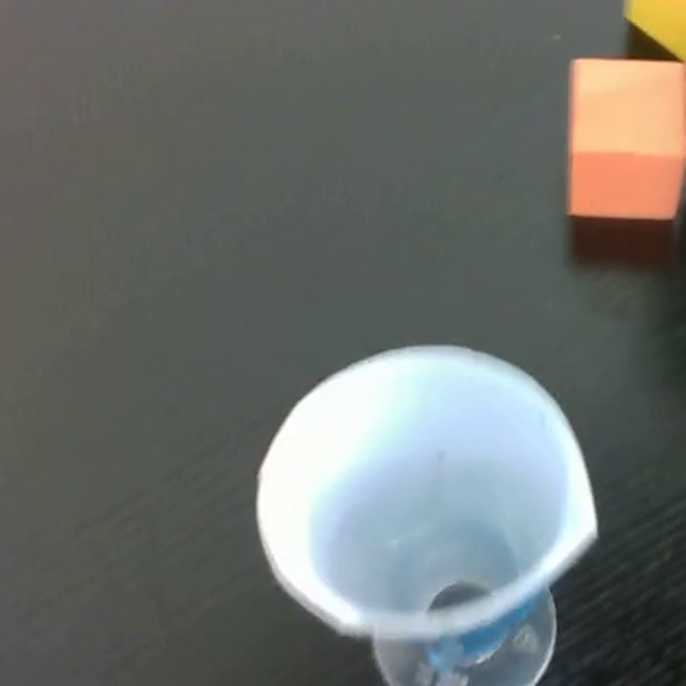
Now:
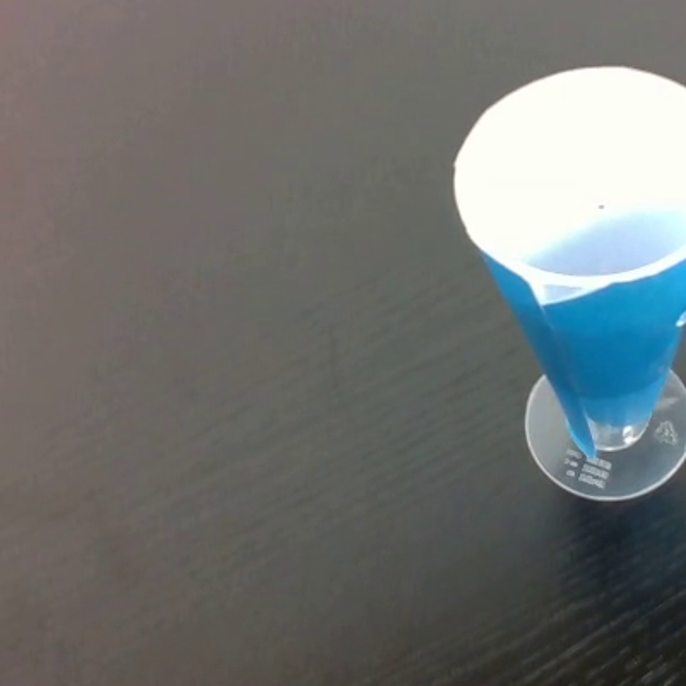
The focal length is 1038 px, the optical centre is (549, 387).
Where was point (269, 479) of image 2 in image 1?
out of view
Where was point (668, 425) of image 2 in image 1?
[528, 630]
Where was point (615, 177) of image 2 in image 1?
[457, 430]
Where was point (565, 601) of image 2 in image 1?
out of view
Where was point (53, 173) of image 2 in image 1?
out of view
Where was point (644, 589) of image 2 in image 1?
out of view
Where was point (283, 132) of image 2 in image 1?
[102, 281]
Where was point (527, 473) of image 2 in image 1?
out of view
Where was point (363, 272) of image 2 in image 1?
[192, 451]
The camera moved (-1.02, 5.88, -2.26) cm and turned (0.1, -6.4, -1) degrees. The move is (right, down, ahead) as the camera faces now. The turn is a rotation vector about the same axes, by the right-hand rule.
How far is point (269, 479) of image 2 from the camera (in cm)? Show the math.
In image 1: out of view, so can't triangulate
Depth by eye ≈ 32.6 cm
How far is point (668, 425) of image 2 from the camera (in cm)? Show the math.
In image 1: (528, 630)
Lens distortion: small
Without the rotation = (528, 630) rotated by (-0.1, 6.4, 1) degrees = (640, 633)
Disparity in y = 633 - 425 = 208 px
Pixels from centre = 633 - 387 = 246 px
Depth = (focal length × move down - pixels from centre × move ahead) / disparity = (1038 × 5.88 - 246 × (-2.26)) / 208 = (6103.44 - (-555.96)) / 208 = 6659.4 / 208 = 32.0 cm
